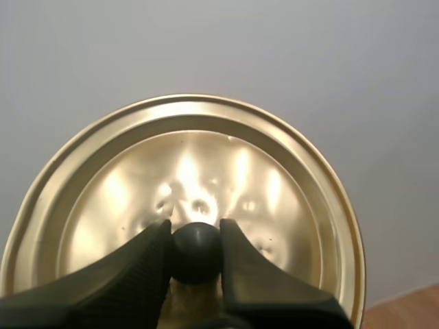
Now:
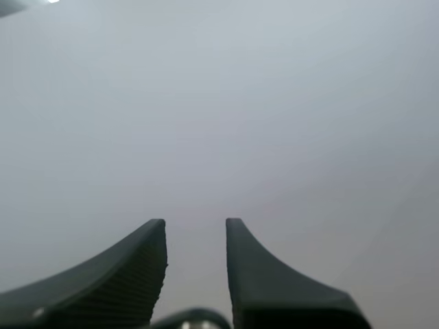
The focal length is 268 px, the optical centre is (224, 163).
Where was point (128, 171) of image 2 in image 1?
[51, 141]
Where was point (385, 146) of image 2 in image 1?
[369, 116]
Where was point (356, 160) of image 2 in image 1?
[337, 131]
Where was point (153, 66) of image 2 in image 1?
out of view
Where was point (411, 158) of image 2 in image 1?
[394, 131]
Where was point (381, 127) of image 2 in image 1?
[367, 93]
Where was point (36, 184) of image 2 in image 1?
out of view
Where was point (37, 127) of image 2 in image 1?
out of view
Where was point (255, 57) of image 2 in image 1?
out of view
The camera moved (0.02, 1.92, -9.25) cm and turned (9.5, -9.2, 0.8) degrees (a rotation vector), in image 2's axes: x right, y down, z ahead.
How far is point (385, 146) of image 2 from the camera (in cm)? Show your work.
Match in image 1: (369, 116)
Lens distortion: small
With the camera's turn undone = (369, 116) rotated by (-9.5, 9.2, -0.8) degrees = (427, 156)
Disparity in x = 427 - 385 = 42 px
Pixels from centre = 427 - 224 = 203 px
Depth = (focal length · move right - pixels from centre · move ahead) / disparity = (268 · 0.02 - 203 · (-9.25)) / 42 = (5.36 - (-1877.75)) / 42 = 1883.11 / 42 = 44.8 cm
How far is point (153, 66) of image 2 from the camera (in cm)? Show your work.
Match in image 1: out of view, so can't triangulate
Estimated depth ≈ 46.3 cm
